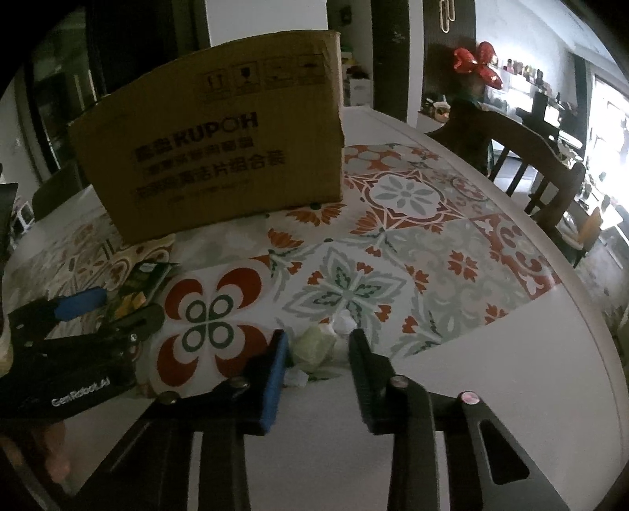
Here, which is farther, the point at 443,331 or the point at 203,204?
the point at 203,204

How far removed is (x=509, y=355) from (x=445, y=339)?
1.92 inches

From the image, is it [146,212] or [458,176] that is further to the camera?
[458,176]

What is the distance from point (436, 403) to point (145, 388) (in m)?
0.157

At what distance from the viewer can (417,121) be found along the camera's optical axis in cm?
191.1

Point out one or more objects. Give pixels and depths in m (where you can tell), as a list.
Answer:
- wooden chair (523, 165)
- packet (142, 283): 0.150 m
- box (220, 157): 0.158 m
- pale green wrapped candy (317, 346): 0.119 m

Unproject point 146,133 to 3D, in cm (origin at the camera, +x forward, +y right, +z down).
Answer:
(12.3, -12.7, -10.2)

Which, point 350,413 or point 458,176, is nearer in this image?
point 350,413

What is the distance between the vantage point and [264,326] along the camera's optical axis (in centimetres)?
13.7

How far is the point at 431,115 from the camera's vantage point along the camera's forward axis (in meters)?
1.666

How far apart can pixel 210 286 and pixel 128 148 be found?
132mm

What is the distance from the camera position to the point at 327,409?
4.11 inches

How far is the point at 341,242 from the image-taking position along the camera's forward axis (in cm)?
17.9

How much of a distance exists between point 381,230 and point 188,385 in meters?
0.173

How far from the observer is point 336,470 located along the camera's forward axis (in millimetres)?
83

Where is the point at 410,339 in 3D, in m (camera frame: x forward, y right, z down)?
(0.125, 0.051, 0.039)

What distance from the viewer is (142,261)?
0.169 metres

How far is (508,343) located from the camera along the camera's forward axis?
113mm
